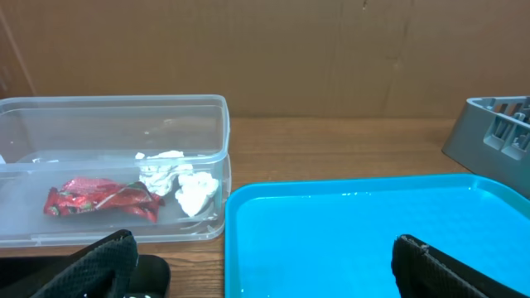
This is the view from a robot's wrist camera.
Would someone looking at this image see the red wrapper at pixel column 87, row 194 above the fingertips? yes
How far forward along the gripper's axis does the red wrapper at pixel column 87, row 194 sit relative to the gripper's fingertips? 16.1 centimeters
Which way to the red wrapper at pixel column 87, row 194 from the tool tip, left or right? left
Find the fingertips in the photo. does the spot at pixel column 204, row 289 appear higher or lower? lower
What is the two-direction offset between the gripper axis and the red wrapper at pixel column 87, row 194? left: 18.8 centimeters / down: 9.5 centimeters
